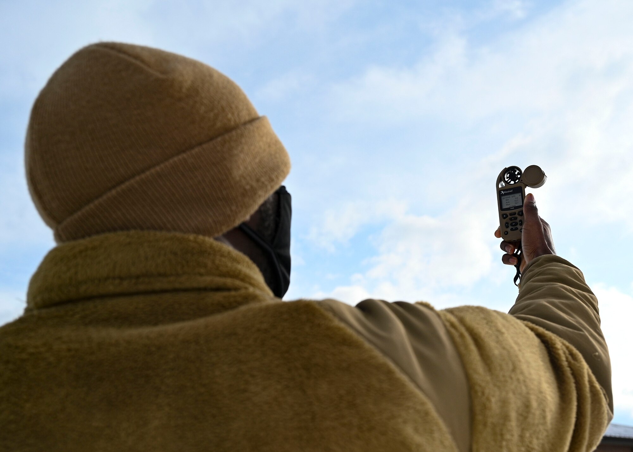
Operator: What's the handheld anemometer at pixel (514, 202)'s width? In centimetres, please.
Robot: 3.9 cm.
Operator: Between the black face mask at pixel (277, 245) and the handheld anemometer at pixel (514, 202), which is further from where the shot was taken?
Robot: The handheld anemometer.
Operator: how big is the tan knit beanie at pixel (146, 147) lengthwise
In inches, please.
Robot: 9.6 in.
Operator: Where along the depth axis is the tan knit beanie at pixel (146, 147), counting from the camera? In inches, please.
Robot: 30.2 in.
